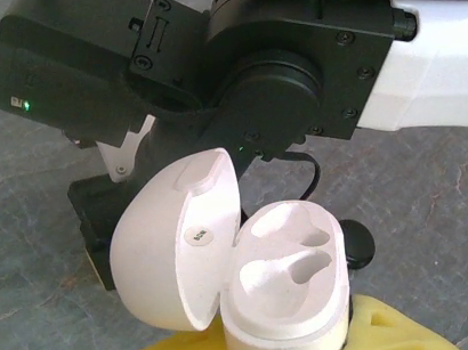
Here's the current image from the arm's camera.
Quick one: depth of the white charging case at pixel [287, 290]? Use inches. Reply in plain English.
The range from the camera to the white charging case at pixel [287, 290] is 2.9 in.

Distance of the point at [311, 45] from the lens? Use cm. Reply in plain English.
The point at [311, 45] has a depth from the camera of 14.6 cm.

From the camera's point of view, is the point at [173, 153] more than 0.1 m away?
Yes

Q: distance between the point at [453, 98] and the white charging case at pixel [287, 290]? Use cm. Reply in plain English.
The distance separating the point at [453, 98] and the white charging case at pixel [287, 290] is roughly 12.4 cm.

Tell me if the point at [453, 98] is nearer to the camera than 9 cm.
No

